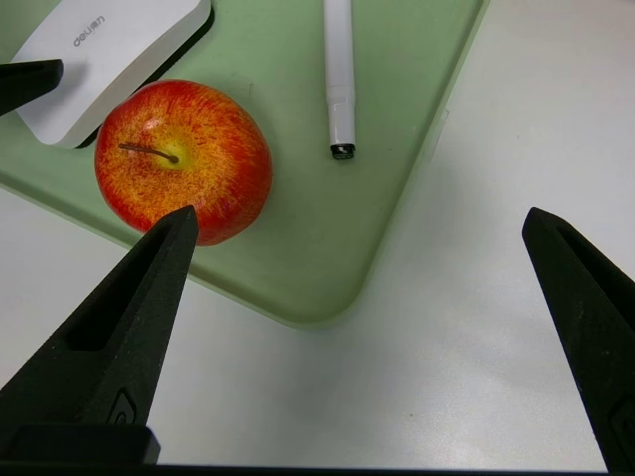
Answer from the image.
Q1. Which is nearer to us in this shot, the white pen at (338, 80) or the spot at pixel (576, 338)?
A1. The spot at pixel (576, 338).

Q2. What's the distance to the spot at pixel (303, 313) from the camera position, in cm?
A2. Around 23.8cm.

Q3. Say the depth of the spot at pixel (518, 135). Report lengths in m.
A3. Around 0.225m.

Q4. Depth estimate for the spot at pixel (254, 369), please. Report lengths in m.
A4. Around 0.242m.

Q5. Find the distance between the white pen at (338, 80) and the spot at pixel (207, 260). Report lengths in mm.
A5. Around 125mm.

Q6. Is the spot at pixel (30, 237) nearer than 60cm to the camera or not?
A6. Yep.

